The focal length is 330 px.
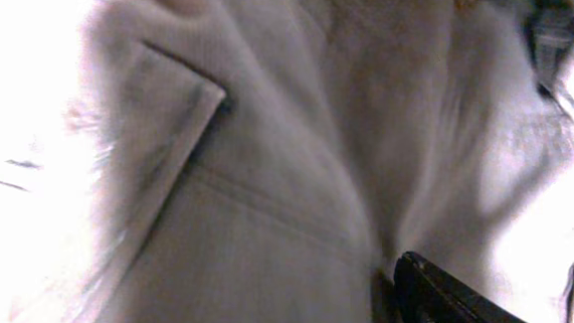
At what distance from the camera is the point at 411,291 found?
87mm

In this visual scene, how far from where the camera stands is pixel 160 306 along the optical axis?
83 millimetres

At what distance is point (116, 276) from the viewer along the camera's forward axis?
83 millimetres

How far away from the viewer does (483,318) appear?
5.9 centimetres

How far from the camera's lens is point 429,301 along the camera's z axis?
7.6 cm

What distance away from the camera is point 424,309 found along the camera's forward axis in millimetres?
80

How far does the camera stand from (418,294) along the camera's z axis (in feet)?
0.271

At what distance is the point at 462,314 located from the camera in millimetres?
63

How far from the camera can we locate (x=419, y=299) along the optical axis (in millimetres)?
82
